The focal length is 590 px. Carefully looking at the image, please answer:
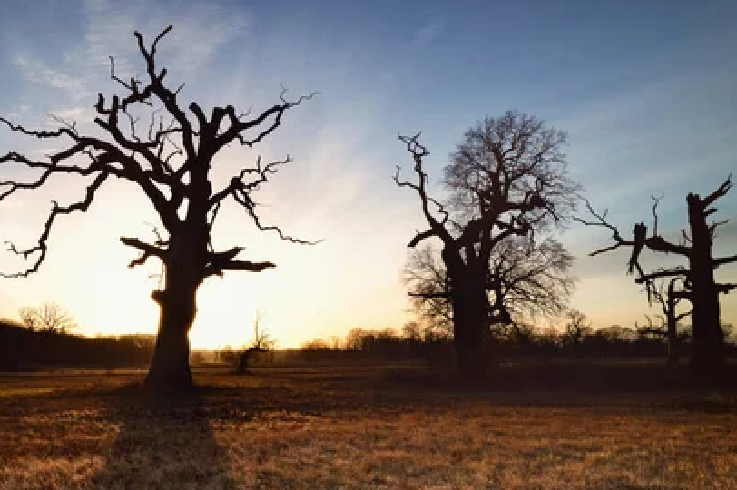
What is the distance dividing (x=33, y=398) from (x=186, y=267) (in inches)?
271

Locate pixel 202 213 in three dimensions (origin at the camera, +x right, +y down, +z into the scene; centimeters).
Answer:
(-628, -120, 2234)

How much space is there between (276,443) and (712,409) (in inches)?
568

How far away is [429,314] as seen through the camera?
1512 inches

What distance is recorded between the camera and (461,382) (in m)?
29.0

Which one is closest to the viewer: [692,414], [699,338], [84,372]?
[692,414]

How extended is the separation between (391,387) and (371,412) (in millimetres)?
12417

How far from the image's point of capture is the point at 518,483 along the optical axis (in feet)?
24.8

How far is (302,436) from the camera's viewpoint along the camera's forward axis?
12088 millimetres

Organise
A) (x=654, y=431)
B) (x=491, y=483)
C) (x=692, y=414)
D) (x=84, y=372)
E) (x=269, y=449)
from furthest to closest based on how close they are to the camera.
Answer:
(x=84, y=372) → (x=692, y=414) → (x=654, y=431) → (x=269, y=449) → (x=491, y=483)

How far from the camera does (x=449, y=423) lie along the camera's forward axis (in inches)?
570

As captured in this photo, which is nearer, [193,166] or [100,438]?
[100,438]

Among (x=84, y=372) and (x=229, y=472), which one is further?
(x=84, y=372)

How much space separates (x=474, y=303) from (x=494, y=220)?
170 inches

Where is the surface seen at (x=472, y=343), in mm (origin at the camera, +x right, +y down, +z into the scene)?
(5233, 4961, 29687)

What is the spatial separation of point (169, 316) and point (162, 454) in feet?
41.0

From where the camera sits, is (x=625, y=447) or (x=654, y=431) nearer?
(x=625, y=447)

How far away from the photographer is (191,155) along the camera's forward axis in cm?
2267

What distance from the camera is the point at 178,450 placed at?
9966 mm

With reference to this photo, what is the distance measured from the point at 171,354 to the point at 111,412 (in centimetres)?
564

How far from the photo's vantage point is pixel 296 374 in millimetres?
49528

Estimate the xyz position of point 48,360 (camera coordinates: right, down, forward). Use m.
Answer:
(-41.93, 15.11, 77.49)

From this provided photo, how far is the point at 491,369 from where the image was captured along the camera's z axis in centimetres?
3096
